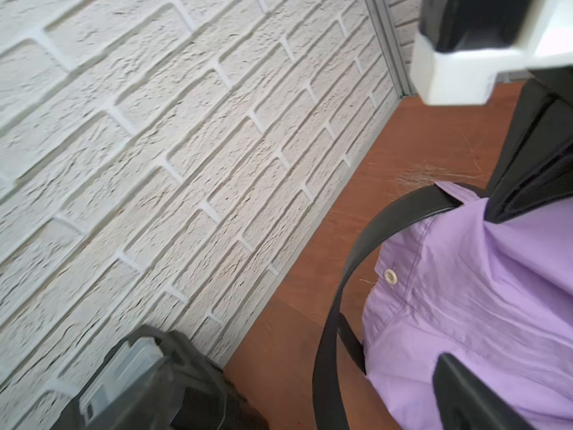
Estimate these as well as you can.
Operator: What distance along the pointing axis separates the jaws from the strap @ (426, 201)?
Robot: ~5.8 inches
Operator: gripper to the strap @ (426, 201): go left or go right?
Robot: right
